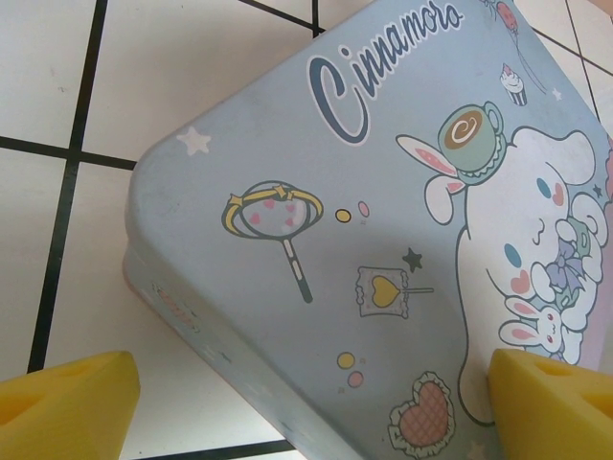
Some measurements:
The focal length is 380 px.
ok so the surface at 233,74 and the tin @ 335,240, which one is further away from the camera in this shot
The surface at 233,74
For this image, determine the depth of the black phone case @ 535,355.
No black phone case in view, so I can't say.
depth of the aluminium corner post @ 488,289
This image doesn't seem to have an aluminium corner post in it.
